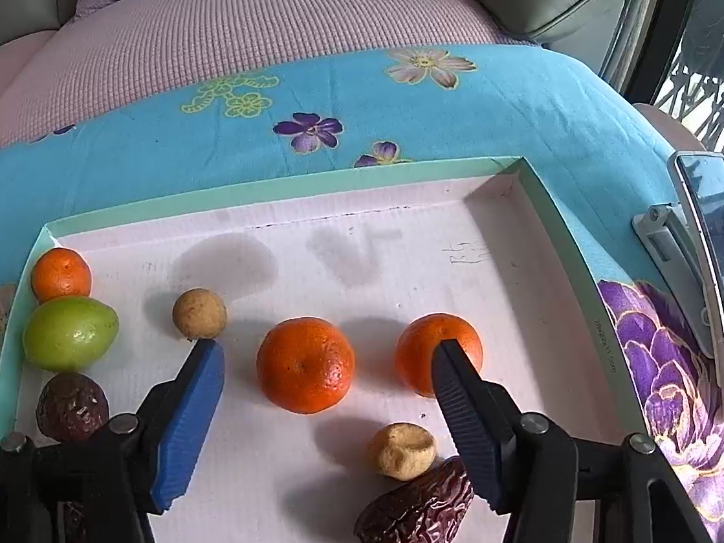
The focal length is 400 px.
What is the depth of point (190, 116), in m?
0.295
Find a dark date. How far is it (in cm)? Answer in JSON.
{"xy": [414, 520], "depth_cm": 10.8}
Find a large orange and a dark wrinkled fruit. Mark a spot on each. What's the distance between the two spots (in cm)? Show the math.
Large orange: pixel (305, 364), depth: about 14.2 cm
Dark wrinkled fruit: pixel (70, 408), depth: about 13.7 cm
Gap across the image: about 10.8 cm
Depth gap = 14.2 - 13.7 = 0.5 cm
Total distance = sqrt(gap across the image^2 + depth gap^2) = sqrt(10.8^2 + 0.5^2) = 10.8 cm
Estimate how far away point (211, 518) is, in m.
0.134
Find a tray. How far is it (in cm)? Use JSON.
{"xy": [543, 274], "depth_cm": 19.0}
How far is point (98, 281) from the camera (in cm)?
20.5
